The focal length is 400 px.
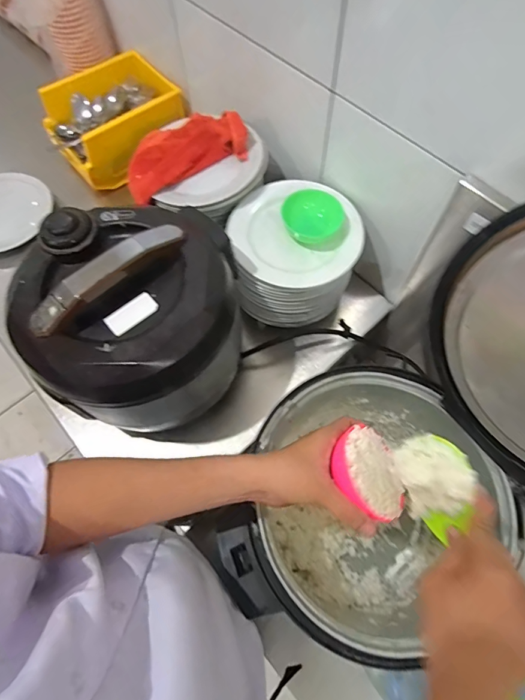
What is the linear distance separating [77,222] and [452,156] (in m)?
0.514

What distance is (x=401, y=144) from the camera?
65.8 cm

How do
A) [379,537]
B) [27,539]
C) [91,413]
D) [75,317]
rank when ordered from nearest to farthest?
1. [27,539]
2. [75,317]
3. [91,413]
4. [379,537]

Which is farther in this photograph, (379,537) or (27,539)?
(379,537)

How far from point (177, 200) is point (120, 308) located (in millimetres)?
275

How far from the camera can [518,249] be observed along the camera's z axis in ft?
1.322

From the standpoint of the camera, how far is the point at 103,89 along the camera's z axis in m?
0.933

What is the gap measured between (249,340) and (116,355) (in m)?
0.335

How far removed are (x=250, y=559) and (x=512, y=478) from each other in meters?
0.378

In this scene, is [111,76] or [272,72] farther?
[111,76]

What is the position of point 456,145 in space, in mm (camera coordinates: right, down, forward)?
(270, -285, 522)

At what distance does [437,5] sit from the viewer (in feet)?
1.384

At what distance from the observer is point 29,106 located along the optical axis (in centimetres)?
107.0

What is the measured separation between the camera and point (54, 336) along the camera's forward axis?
48.1cm

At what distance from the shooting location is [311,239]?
65.5 cm

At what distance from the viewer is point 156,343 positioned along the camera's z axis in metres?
0.470

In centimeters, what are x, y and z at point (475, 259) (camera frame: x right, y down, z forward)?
(25.0, -10.7, 44.7)

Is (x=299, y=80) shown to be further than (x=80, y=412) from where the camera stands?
Yes

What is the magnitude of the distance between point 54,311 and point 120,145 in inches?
22.26

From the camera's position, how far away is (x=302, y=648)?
0.764 meters

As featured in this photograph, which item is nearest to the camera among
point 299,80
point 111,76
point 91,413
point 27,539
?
point 27,539

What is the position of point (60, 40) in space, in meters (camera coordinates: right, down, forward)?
(-0.497, -0.768, 0.969)

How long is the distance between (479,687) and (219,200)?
65.8 cm
